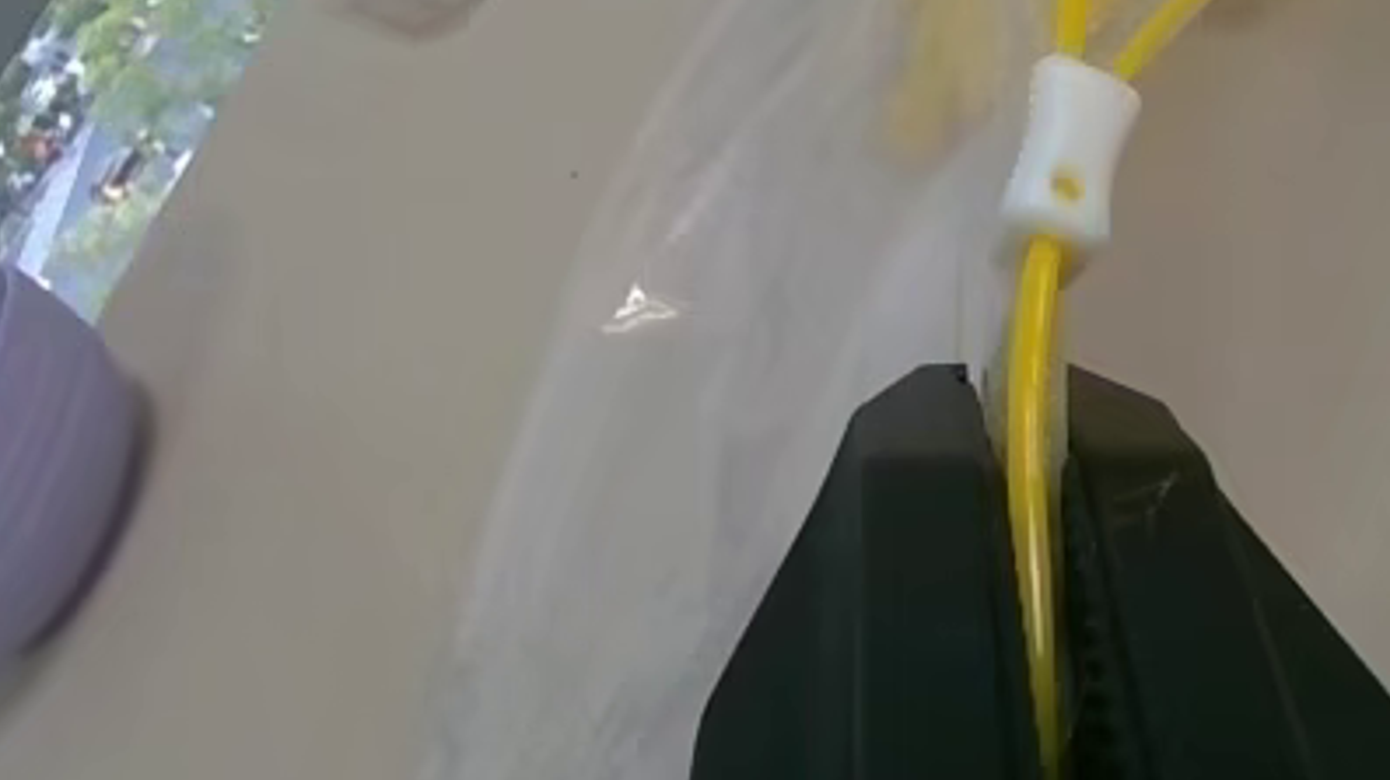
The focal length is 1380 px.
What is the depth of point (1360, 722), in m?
0.06
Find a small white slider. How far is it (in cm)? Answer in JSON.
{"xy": [1083, 113], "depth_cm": 8.1}
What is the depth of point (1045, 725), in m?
0.07
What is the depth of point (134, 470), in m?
0.36
